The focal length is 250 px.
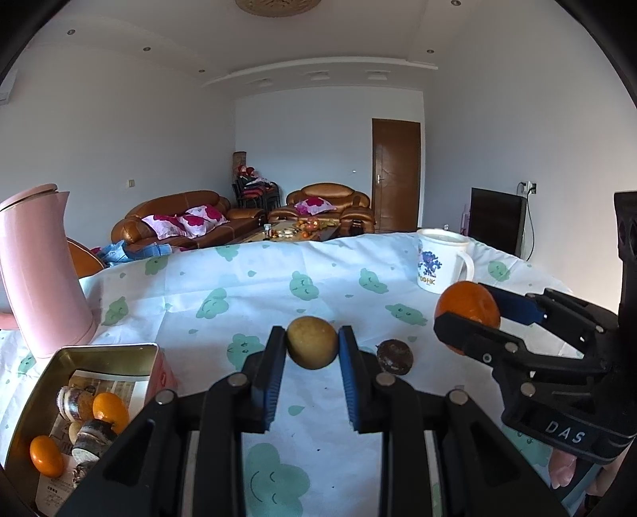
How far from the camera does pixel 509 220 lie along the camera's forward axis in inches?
44.98

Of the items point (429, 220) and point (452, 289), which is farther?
point (429, 220)

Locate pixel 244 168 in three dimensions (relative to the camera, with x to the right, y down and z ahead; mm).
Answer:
(-1222, -1898, 4036)

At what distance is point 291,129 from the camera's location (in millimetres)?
3899

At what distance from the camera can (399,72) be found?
268.4cm

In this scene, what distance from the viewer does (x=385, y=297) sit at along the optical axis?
372mm

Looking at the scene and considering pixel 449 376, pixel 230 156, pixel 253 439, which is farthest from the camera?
pixel 230 156

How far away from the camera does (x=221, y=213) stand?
310.3cm

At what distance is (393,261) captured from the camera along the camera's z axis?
45.5 centimetres

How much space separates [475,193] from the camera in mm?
1579

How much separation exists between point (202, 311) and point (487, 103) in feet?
8.981

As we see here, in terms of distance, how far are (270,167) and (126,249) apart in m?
3.626

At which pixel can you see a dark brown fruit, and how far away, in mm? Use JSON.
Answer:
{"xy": [393, 355], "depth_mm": 214}

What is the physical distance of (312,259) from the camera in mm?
428

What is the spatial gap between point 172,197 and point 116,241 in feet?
3.266

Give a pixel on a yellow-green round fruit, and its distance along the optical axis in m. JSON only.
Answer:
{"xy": [312, 341], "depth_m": 0.109}

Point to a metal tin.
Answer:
(107, 351)

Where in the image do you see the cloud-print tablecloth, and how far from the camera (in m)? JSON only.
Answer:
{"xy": [247, 286], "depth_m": 0.383}

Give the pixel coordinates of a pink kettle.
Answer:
(38, 270)

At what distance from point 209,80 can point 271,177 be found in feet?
7.282

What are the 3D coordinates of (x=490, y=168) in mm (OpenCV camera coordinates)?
(1705, -992, 1704)
